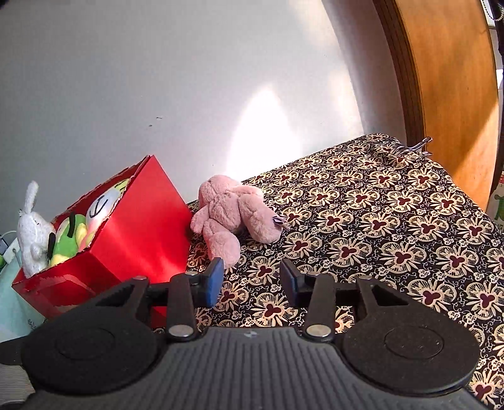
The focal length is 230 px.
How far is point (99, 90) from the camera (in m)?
0.318
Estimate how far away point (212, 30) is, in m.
0.289
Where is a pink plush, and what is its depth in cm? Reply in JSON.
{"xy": [230, 205], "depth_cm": 29.5}
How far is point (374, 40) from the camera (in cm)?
29.8
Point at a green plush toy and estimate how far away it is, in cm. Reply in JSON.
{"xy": [63, 244], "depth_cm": 23.9}
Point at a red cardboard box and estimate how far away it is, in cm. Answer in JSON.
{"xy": [144, 238], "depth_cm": 23.1}
